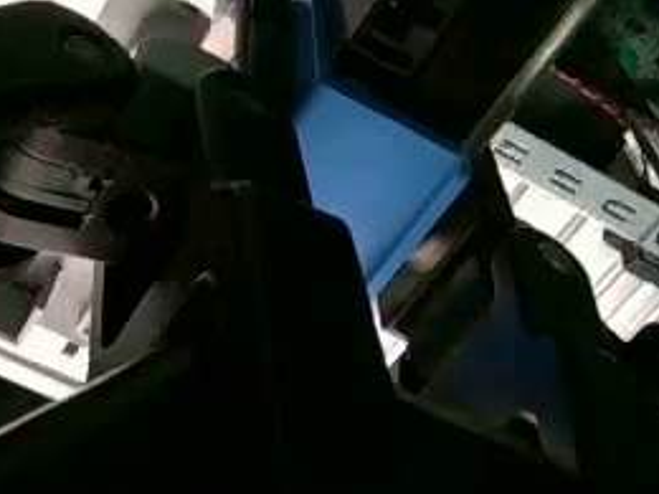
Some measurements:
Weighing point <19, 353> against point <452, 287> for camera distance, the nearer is point <452, 287>.
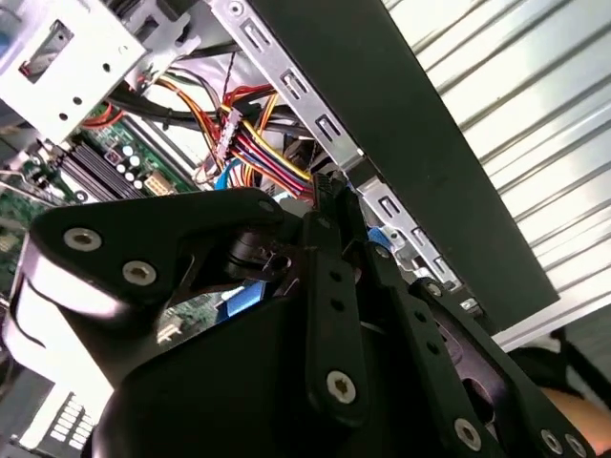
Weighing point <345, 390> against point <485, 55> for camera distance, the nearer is point <345, 390>.
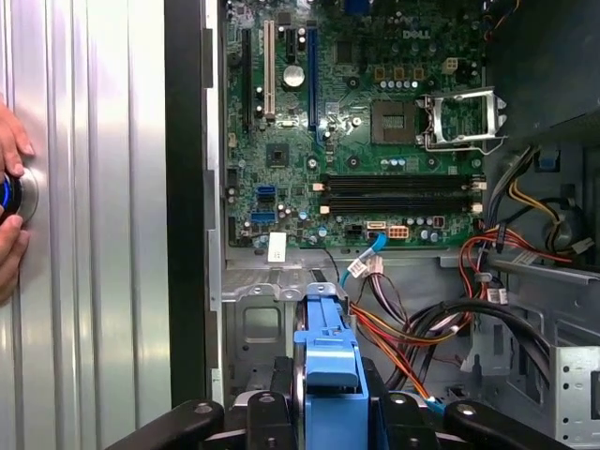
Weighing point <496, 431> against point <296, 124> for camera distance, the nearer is point <496, 431>.
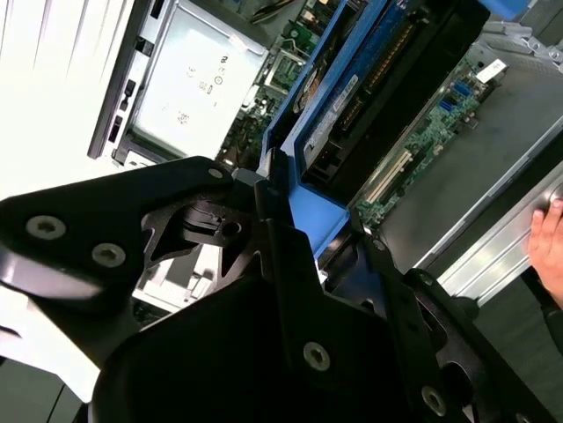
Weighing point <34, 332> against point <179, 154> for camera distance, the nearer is point <34, 332>.
